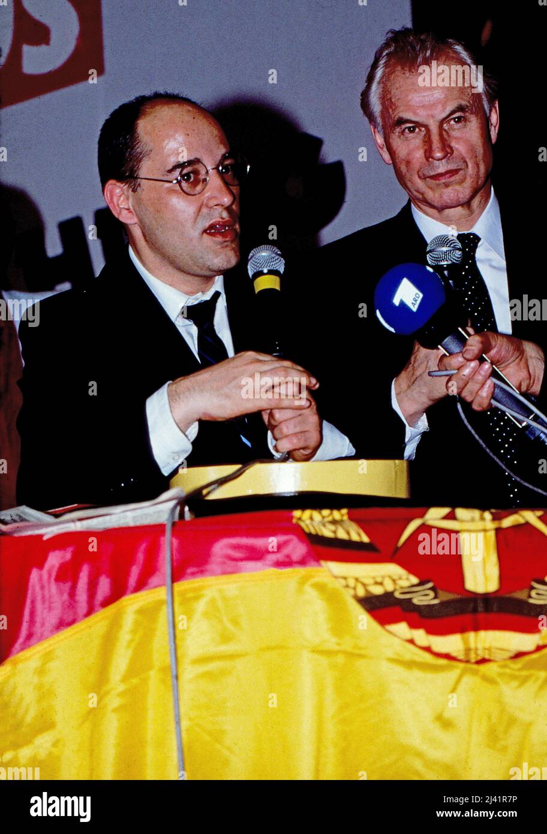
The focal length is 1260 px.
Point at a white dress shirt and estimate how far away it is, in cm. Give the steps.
Position in the image: (491, 281)
Edge pixels: (411, 459), (493, 194)
Span in the image = sqrt((493 - 411)**2 + (459 - 194)**2) = 277 px
Real span ~ 38.5 cm
Distance = focal length * real span / span in the image = 1260 * 38.5 / 277 = 175.1 cm
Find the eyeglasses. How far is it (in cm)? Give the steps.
Position in the image: (201, 173)
Edge pixels: (128, 179), (249, 167)
Span in the image = sqrt((249 - 128)**2 + (179 - 167)**2) = 122 px
Real span ~ 16.1 cm
Distance = focal length * real span / span in the image = 1260 * 16.1 / 122 = 166.3 cm
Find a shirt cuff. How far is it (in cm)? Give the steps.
Position in the image: (167, 432)
Edge pixels: (157, 391), (176, 466)
Span in the image = sqrt((176 - 157)**2 + (466 - 391)**2) = 77 px
Real span ~ 8.8 cm
Distance = focal length * real span / span in the image = 1260 * 8.8 / 77 = 144.0 cm
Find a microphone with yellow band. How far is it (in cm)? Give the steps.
Position in the image: (267, 293)
Edge pixels: (264, 245), (272, 355)
Span in the image = sqrt((272 - 264)**2 + (355 - 245)**2) = 110 px
Real span ~ 12.2 cm
Distance = focal length * real span / span in the image = 1260 * 12.2 / 110 = 139.7 cm
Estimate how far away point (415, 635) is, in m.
1.08
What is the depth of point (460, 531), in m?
1.10
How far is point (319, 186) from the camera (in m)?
2.08
